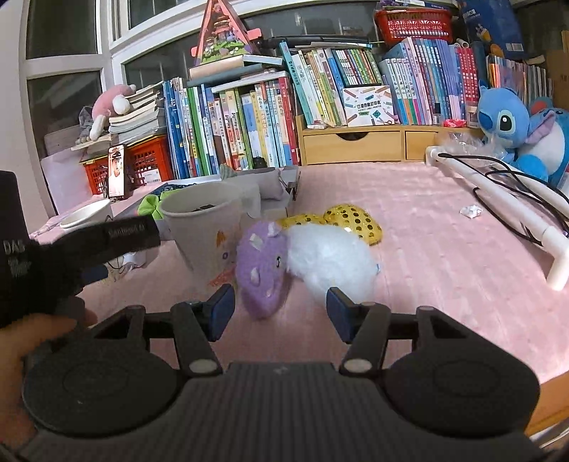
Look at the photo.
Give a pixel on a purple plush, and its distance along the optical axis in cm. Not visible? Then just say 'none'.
column 261, row 270, 17.8 cm
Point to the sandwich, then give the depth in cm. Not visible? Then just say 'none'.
none
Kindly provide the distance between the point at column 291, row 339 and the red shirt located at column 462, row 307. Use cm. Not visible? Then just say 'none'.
none
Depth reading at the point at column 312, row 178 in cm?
51.3 cm
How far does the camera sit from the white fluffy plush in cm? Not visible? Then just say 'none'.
19.2 cm
